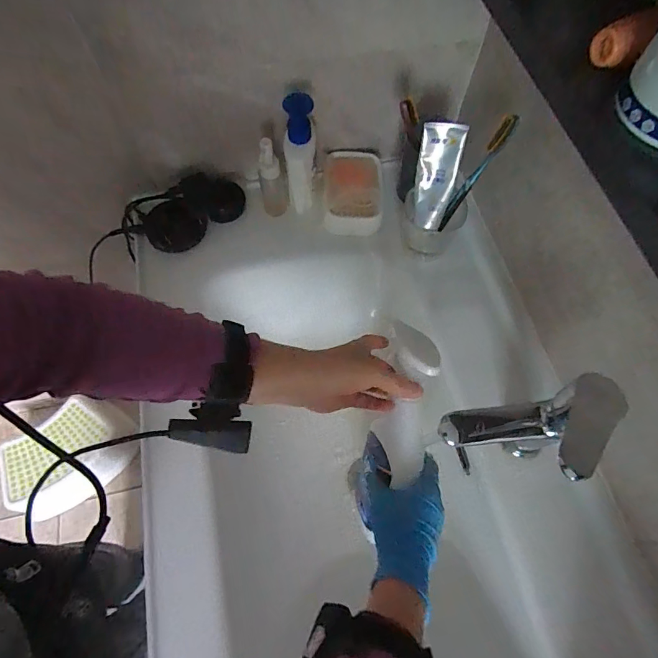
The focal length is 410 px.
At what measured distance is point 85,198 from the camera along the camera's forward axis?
608 mm

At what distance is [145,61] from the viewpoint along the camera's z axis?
0.461m

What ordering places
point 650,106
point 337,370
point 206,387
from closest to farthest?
point 650,106 < point 206,387 < point 337,370

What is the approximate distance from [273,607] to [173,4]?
703 millimetres

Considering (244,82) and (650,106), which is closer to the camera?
(650,106)

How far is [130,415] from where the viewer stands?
1150 mm

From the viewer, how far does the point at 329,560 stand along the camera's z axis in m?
0.568

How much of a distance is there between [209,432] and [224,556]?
325mm

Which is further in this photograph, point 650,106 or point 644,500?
point 644,500

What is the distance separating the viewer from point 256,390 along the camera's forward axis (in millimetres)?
358

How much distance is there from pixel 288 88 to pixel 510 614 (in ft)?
2.249

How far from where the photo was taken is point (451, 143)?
0.505 meters

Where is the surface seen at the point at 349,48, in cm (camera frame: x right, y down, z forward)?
(2.5, -34.9, 50.7)

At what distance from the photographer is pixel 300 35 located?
1.546 feet

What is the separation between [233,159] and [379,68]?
239 mm

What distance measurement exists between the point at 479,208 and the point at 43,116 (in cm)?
57.1

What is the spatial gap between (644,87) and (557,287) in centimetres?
29.1

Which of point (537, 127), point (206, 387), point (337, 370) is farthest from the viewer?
point (537, 127)

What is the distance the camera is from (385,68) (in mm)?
539

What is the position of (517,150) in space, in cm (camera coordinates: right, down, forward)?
(22.5, -21.3, 48.7)

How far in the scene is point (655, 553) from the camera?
0.402 m

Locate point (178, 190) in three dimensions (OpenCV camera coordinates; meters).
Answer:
(-0.224, -0.206, 0.608)

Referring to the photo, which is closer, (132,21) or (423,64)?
(132,21)
